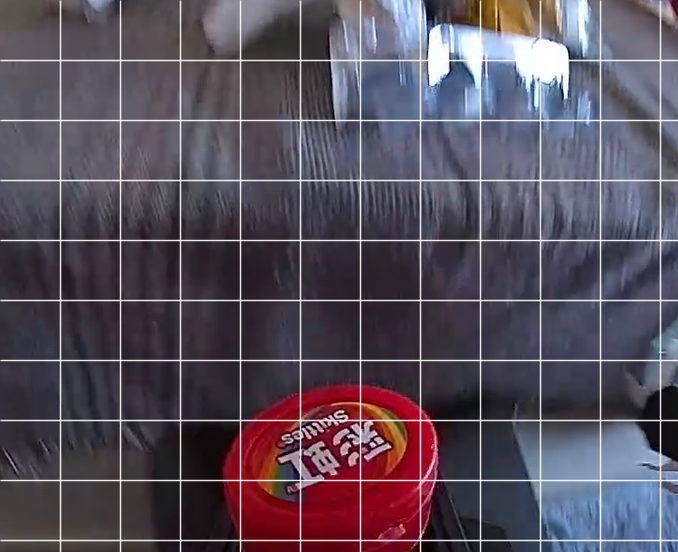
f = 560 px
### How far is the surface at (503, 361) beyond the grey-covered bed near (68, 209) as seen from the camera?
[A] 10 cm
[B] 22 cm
A

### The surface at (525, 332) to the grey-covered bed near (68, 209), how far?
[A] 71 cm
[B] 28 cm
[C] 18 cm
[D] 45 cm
C

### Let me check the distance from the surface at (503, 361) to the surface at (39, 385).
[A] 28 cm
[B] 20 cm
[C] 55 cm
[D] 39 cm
B

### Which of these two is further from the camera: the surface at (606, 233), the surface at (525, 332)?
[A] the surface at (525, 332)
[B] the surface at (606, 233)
A

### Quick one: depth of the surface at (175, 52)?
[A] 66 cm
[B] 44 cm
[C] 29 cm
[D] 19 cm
D

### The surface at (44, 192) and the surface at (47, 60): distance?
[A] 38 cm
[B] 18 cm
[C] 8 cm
C

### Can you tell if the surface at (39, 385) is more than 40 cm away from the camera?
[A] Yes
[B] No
B

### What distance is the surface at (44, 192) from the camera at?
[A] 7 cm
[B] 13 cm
B

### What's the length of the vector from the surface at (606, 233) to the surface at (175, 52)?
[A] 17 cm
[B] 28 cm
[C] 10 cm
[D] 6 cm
A

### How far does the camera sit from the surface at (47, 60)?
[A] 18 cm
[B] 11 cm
A

